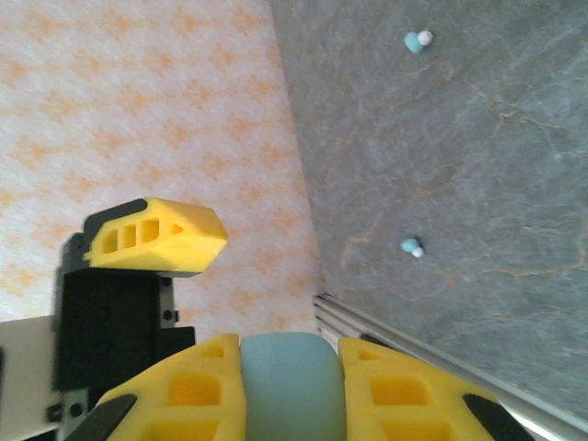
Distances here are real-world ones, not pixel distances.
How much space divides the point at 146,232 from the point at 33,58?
2.221ft

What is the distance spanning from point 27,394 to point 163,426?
0.475 ft

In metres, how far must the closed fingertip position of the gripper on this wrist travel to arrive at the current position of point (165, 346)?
0.120

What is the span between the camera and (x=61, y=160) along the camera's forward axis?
637mm

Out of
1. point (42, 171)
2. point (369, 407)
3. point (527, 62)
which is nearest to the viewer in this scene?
point (369, 407)

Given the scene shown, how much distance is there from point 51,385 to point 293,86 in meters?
0.589

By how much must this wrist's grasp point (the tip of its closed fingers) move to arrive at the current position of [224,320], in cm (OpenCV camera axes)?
(-15.1, 17.6, 64.4)

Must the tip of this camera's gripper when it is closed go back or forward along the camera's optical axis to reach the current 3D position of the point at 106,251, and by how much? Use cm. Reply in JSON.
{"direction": "forward", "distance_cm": 6.9}

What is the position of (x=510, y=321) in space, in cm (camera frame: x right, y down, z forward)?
(18.9, 9.2, 31.7)

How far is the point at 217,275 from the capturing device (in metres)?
0.732

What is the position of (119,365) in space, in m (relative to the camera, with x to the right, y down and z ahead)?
(-0.085, 0.070, 0.170)

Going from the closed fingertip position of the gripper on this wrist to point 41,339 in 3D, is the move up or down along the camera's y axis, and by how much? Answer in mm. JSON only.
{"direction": "down", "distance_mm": 23}

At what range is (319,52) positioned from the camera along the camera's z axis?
53.6 centimetres

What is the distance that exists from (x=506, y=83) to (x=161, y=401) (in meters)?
0.311

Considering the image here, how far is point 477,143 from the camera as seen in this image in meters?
0.310

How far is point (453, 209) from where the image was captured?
35.3 cm

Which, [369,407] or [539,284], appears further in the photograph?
[539,284]

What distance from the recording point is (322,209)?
0.649 metres

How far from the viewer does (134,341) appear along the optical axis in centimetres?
17.8

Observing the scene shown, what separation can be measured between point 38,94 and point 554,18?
2.433 feet

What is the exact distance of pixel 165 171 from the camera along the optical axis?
0.698 meters

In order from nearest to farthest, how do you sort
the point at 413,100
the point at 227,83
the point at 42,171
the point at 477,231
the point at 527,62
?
the point at 527,62, the point at 477,231, the point at 413,100, the point at 42,171, the point at 227,83

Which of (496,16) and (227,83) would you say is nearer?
(496,16)

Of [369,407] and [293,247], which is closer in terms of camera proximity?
[369,407]

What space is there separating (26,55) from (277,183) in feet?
1.639

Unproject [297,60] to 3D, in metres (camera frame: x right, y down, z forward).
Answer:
(-0.001, -0.270, 0.615)

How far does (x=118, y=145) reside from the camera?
2.195ft
